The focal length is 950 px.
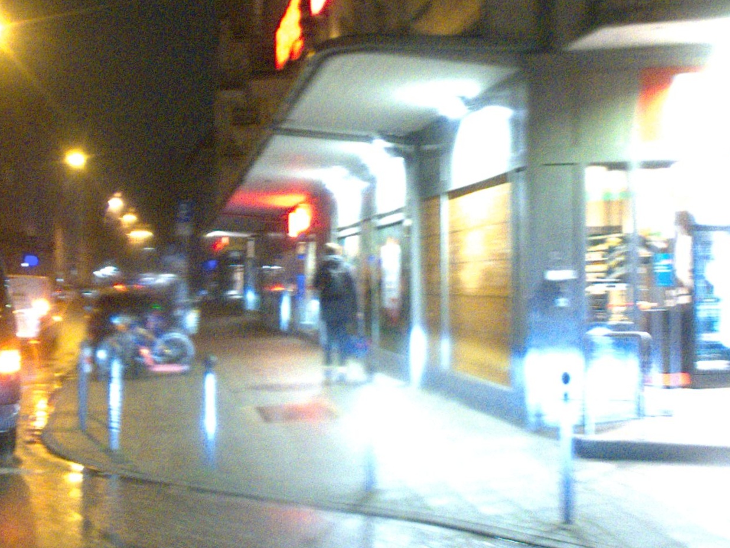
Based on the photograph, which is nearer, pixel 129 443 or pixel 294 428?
pixel 129 443

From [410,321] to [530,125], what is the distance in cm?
475

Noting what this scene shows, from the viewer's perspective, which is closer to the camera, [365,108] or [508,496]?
[508,496]

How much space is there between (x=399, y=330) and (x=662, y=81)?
653 cm

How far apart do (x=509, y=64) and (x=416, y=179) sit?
4.04 metres

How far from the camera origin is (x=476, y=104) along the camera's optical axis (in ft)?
35.0

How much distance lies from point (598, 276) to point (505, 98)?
2.03 m

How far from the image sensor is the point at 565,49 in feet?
30.0

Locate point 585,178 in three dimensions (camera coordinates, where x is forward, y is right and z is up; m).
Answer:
(9.10, 2.08, 0.86)

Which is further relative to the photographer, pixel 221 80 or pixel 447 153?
pixel 221 80

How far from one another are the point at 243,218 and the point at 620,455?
21934 millimetres

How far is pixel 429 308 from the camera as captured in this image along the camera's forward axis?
42.7 feet

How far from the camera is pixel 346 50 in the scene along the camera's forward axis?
907 cm

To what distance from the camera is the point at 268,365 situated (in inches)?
710

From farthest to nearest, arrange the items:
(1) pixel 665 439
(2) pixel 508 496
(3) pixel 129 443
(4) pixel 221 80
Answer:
1. (4) pixel 221 80
2. (3) pixel 129 443
3. (1) pixel 665 439
4. (2) pixel 508 496

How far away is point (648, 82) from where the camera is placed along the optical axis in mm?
8973

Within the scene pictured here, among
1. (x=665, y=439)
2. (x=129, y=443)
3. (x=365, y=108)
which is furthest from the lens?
(x=365, y=108)

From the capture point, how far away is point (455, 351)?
1175 cm

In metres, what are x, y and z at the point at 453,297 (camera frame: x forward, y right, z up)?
(11.94, 1.11, -0.28)

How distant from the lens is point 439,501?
6.84m

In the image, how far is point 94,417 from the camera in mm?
11729

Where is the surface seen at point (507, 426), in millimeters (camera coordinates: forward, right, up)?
(9665, 1436, -1467)

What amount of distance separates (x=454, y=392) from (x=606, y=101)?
4.19 m
